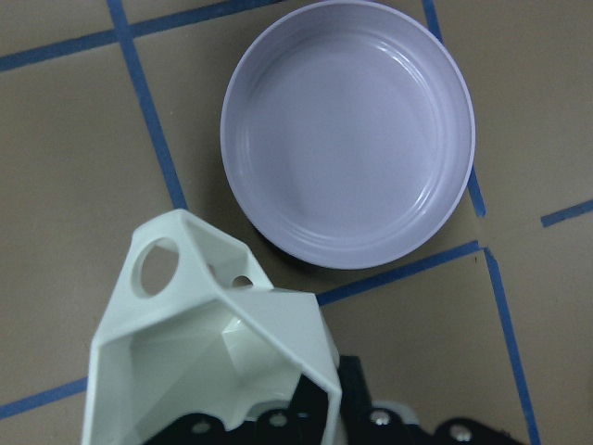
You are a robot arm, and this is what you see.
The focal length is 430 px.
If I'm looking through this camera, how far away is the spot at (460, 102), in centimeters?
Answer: about 34.3 centimeters
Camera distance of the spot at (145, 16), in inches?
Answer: about 12.3 inches
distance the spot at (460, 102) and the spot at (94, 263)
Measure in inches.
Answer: about 12.2 inches
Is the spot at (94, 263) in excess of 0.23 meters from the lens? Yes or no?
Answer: yes
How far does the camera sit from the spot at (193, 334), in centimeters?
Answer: about 21.7 centimeters
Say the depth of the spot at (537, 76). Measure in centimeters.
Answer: about 37.4 centimeters
